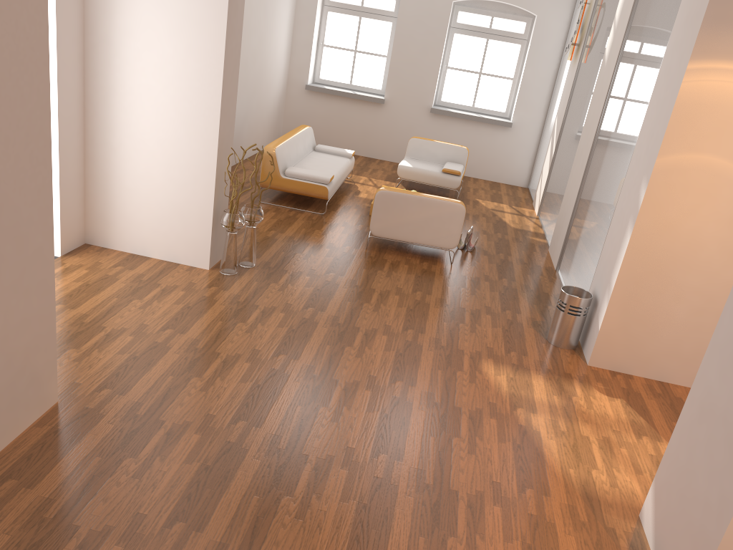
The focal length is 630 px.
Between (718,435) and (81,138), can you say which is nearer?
(718,435)

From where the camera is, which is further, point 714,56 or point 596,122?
point 596,122

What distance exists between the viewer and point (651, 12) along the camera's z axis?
207 inches

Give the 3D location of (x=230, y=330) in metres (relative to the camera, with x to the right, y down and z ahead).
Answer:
(-0.96, 0.39, 4.47)

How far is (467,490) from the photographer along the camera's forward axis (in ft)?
10.8

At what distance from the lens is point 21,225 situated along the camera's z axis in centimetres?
282

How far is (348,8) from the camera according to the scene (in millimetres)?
10376

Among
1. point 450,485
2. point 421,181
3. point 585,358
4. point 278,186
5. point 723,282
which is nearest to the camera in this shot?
point 450,485

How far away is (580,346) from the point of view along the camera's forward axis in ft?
16.9

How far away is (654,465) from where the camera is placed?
3.78m

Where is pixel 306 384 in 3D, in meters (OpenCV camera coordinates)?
(-0.38, 0.69, 3.98)

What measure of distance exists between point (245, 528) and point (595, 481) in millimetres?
1952

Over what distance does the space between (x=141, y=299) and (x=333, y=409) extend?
183 cm

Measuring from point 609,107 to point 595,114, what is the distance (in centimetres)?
49

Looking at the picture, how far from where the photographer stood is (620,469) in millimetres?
3684

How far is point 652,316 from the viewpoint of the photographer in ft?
15.2

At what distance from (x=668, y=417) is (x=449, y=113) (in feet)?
23.0

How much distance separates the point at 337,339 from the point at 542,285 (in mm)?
2665

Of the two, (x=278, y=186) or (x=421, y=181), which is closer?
(x=278, y=186)

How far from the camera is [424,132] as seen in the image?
34.6 feet

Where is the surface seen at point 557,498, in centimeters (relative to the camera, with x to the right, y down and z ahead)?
(101, 118, 335)

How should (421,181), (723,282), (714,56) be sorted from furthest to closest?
(421,181), (723,282), (714,56)

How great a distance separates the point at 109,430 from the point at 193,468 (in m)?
0.53
